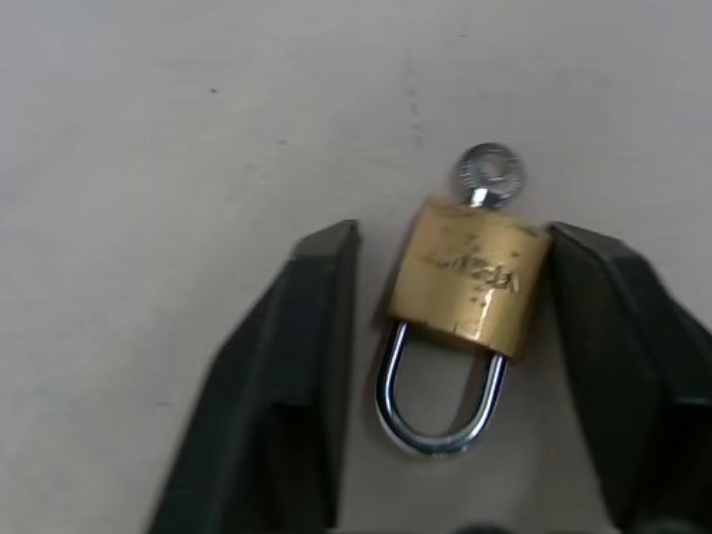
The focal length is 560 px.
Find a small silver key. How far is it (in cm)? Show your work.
Location: (491, 169)
Endpoints: (457, 190), (520, 162)
Apparent size = √((520 - 457)² + (190 - 162)²) = 69 px
Actual size ≈ 1.4 cm
Distance from the camera = focal length × actual size / apparent size = 560 × 1.4 / 69 = 11.4 cm
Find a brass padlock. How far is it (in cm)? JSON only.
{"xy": [467, 276], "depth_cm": 9.0}
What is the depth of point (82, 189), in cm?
10.3
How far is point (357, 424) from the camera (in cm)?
9.3
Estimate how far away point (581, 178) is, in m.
0.11
